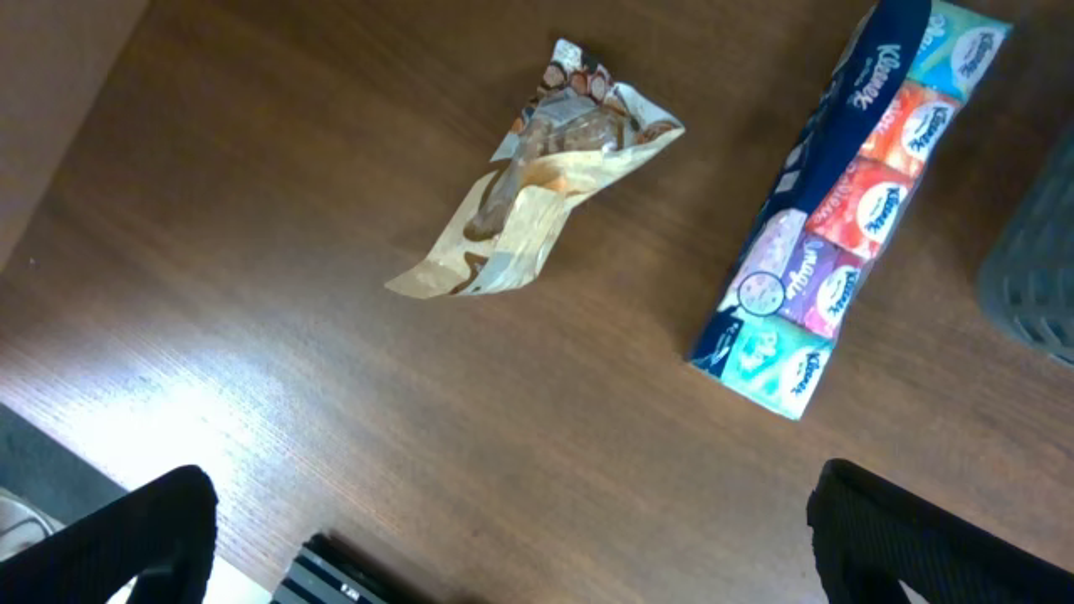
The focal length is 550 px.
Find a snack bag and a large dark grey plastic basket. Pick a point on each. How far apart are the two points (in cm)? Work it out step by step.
Snack bag: pixel (591, 128), depth ~ 34.5 cm
Large dark grey plastic basket: pixel (1027, 270), depth ~ 30.6 cm
Offset across the image ~ 26.1 cm
Depth offset = 34.5 - 30.6 = 3.9 cm
Distance = sqrt(offset across the image**2 + depth offset**2) = sqrt(26.1**2 + 3.9**2) = 26.4 cm
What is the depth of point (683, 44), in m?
0.400
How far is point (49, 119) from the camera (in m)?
0.438
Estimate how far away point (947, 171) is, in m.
0.373
